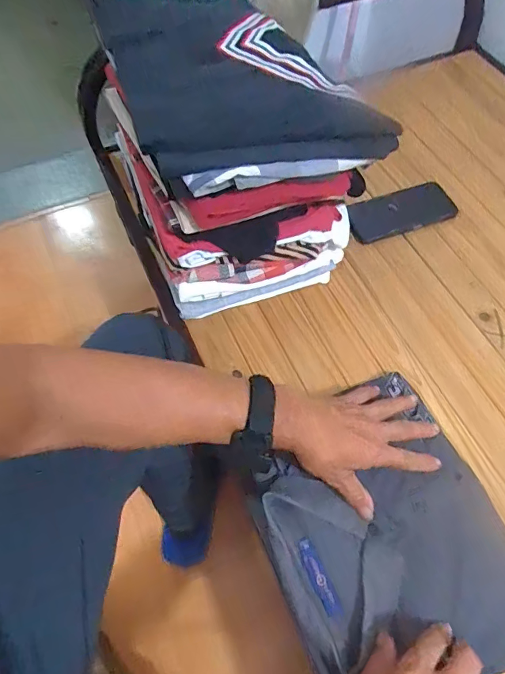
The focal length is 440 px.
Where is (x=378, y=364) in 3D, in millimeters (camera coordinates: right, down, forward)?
(161, 35, 550)

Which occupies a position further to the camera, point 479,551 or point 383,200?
point 383,200

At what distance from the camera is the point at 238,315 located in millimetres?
586

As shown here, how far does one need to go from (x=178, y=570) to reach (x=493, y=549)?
1.834 ft

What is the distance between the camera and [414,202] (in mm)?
664

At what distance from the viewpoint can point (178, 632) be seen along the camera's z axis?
73.9 cm

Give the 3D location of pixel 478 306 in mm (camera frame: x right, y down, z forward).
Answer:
(309, -41, 581)

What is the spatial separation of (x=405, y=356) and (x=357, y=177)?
236 millimetres

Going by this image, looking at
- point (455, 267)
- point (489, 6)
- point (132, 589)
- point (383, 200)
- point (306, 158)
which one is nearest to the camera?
point (306, 158)

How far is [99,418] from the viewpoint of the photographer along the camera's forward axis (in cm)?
33.5

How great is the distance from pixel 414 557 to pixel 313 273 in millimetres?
359

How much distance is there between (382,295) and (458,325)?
108 millimetres

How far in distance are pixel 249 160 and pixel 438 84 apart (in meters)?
0.551

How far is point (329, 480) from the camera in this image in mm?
423

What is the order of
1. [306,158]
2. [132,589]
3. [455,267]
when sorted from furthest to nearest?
[132,589]
[455,267]
[306,158]

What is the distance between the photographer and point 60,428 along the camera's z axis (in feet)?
1.068

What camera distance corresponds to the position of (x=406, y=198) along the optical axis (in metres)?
0.670

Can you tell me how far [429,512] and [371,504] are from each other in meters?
0.062

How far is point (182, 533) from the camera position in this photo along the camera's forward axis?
2.343ft

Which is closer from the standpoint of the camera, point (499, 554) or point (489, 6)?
point (499, 554)

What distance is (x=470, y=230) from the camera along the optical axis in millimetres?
635

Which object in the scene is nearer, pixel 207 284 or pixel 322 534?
pixel 322 534

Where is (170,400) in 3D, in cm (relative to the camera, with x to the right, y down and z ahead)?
(-6.4, 5.1, 35.1)
